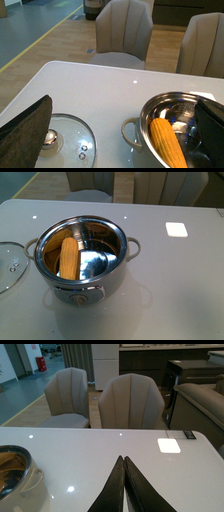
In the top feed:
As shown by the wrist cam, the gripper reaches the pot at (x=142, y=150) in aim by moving down.
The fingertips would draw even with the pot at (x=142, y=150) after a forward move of 0.134 metres.
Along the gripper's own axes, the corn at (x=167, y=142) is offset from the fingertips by 0.118 metres to the right, 0.247 metres down and 0.153 metres forward.
